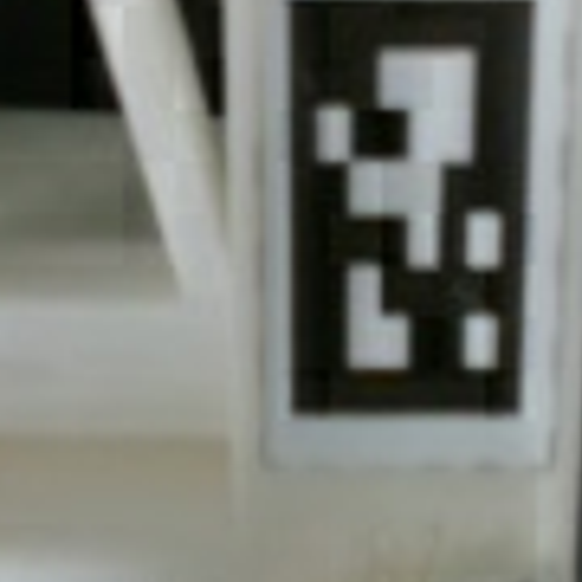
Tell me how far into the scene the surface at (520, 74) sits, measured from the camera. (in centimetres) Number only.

9.0

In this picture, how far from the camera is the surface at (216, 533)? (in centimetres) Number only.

9.9

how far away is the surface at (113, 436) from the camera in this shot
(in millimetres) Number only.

105

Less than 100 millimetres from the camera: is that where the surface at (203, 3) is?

No

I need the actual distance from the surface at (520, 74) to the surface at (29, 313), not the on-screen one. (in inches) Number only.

2.0

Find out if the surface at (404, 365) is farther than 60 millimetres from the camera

Yes

